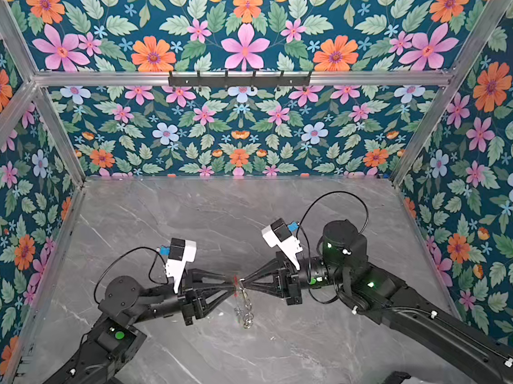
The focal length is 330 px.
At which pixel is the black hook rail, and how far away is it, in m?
(281, 80), 0.938 m
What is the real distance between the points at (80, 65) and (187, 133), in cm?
37.2
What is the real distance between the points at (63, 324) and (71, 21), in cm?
78.9
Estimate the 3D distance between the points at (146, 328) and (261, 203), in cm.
55.1
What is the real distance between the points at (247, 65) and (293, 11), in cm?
17.8
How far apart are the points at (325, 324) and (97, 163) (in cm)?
93.3
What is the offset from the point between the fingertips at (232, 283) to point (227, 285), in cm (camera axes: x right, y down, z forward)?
-1.0, -0.1, -2.1
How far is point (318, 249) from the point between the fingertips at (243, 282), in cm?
15.5
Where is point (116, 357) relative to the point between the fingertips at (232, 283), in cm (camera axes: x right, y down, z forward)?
-19.8, 11.1, -6.7
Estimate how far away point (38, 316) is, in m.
0.93
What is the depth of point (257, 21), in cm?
84.4
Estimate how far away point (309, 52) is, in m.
0.91
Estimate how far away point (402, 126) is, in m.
1.10
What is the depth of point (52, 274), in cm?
102.0
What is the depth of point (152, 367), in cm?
82.7
